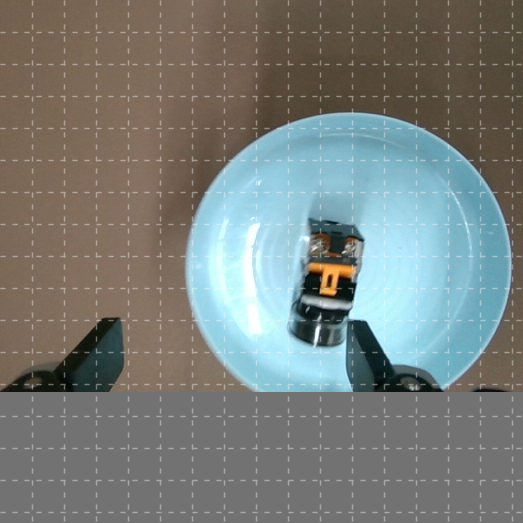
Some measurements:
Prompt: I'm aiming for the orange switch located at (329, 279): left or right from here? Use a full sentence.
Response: To reach the orange switch located at (329, 279), the hand has to go right.

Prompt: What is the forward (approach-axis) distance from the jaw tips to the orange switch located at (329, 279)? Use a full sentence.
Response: The forward offset of the orange switch located at (329, 279) from the gripper's fingertips along the tool axis is 1.6 inches.

